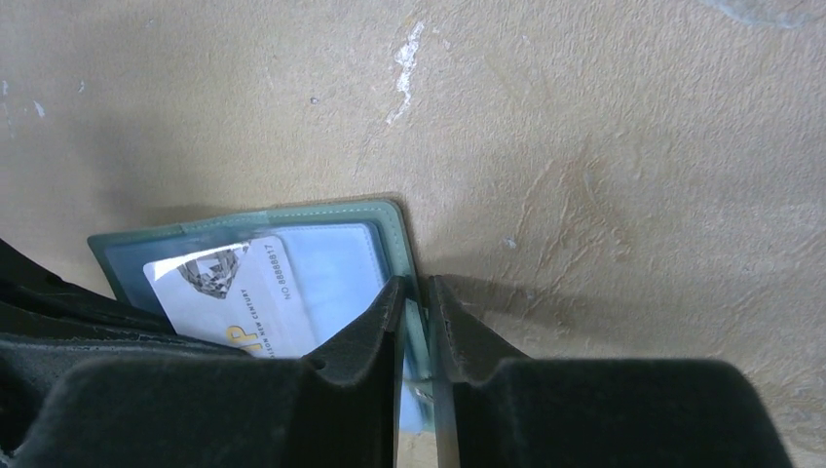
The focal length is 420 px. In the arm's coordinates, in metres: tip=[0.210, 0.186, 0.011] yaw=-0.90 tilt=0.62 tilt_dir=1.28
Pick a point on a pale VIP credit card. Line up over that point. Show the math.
Pale VIP credit card: at (228, 292)
Going straight down, the gripper lands at: (421, 278)
Error right in the image ≈ -0.076 m
Error up in the image ≈ -0.012 m
Image right, in the arm's axes = (cos(yaw), sin(yaw)) = (cos(-0.90), sin(-0.90)) = (0.622, -0.783)
Image up, in the arm's axes = (-sin(yaw), cos(yaw)) = (0.783, 0.622)
Move = error right · image right + error up · image up = -0.076 · (0.622, -0.783) + (-0.012) · (0.783, 0.622) = (-0.057, 0.052) m
Target = tip + move = (0.210, 0.186) + (-0.057, 0.052) = (0.153, 0.238) m
Length of the move = √((-0.057)² + 0.052²) = 0.077 m
Lined up before the move (within 0.02 m)? 0.077 ≥ 0.02, so no
